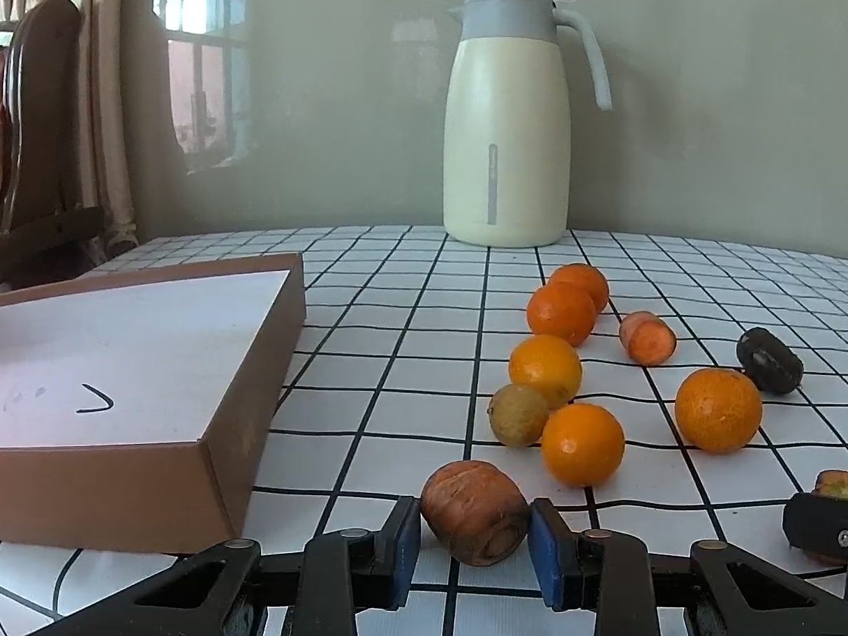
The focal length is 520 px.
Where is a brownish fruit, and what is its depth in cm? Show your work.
Location: (474, 507)
Opposite edges: (439, 468), (511, 552)
Apparent size = √((511 − 439)² + (552 − 468)²) = 111 px
True size ≈ 3.2 cm
Depth = focal length × true size ÷ apparent size = 520 × 3.2 ÷ 111 = 15.0 cm
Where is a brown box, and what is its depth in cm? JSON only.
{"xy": [98, 412], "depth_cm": 22.8}
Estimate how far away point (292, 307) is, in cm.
29.2
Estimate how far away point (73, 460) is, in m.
0.129
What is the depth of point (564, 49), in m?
0.525
